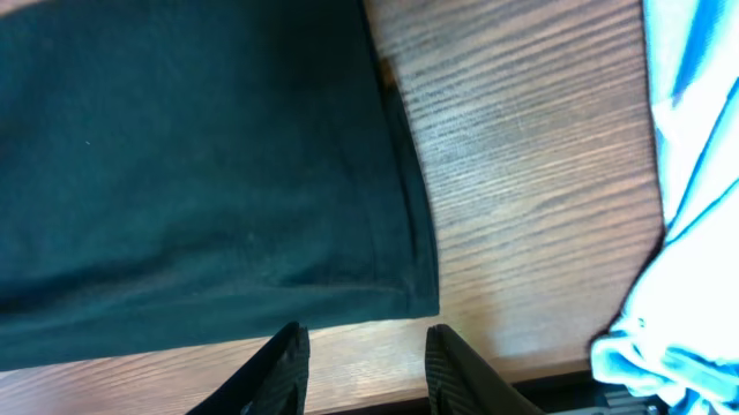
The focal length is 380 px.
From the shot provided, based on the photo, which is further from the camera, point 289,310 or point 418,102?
point 289,310

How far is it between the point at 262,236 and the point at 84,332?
159 millimetres

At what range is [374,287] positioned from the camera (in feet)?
0.70

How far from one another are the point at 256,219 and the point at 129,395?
0.817 ft

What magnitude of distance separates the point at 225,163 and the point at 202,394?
247mm

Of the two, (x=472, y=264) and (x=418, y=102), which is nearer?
(x=418, y=102)

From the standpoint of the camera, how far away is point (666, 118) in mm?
137

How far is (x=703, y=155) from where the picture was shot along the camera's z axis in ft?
0.48

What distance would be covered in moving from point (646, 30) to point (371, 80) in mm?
93

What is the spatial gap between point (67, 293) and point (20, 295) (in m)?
0.03

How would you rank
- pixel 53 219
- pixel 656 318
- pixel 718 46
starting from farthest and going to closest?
pixel 656 318 → pixel 53 219 → pixel 718 46

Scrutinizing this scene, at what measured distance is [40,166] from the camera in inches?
6.16

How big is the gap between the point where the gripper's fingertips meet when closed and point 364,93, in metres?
0.09

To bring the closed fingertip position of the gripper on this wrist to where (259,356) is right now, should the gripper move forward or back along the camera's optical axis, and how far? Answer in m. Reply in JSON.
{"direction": "back", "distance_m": 0.022}

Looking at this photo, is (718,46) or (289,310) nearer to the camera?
(718,46)

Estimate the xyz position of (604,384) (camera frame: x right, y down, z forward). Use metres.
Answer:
(0.179, 0.134, 0.279)

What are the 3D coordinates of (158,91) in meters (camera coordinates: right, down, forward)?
(-0.076, -0.042, 0.136)

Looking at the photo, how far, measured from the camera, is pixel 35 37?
123mm

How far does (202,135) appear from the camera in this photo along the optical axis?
0.15 m

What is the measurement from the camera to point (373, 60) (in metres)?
0.13

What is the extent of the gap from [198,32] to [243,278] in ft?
0.42

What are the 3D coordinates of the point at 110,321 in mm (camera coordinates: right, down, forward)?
(-162, 73, 234)

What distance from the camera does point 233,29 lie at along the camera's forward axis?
0.402ft

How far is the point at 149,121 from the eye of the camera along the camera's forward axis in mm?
144

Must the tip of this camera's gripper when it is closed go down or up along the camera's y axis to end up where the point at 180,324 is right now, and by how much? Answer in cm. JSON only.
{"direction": "down", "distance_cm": 4.2}

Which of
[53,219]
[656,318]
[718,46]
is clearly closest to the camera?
[718,46]

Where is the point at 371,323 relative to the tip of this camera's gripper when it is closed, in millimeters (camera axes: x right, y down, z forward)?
(4, 41, 147)
